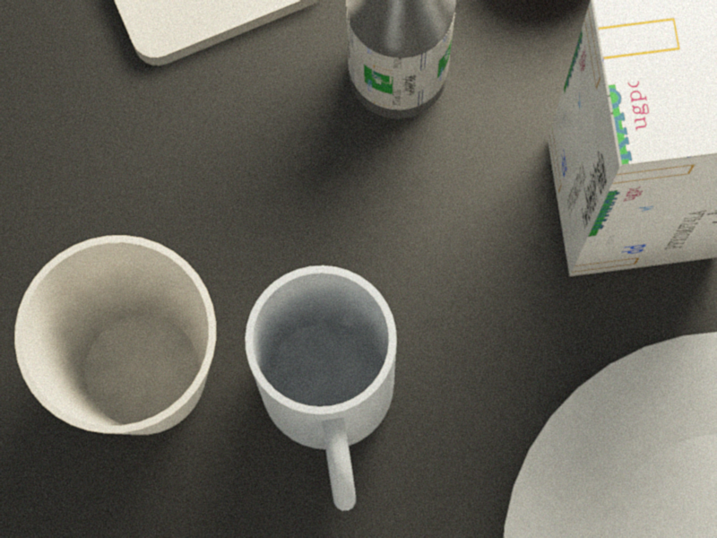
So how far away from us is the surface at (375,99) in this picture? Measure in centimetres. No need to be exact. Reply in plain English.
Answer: Approximately 91 cm.
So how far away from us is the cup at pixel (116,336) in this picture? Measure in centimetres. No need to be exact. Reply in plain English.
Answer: Approximately 91 cm.
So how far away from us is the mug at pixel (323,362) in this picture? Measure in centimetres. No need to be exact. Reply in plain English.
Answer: Approximately 90 cm.
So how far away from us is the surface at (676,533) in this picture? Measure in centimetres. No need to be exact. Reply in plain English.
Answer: Approximately 88 cm.
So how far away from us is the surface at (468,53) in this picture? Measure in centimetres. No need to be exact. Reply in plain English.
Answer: Approximately 94 cm.
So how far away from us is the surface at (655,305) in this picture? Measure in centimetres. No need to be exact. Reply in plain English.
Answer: Approximately 91 cm.
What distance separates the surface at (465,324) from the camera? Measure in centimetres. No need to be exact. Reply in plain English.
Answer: Around 91 cm.
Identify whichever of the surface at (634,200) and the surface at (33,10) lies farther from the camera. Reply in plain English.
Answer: I'd go with the surface at (33,10).
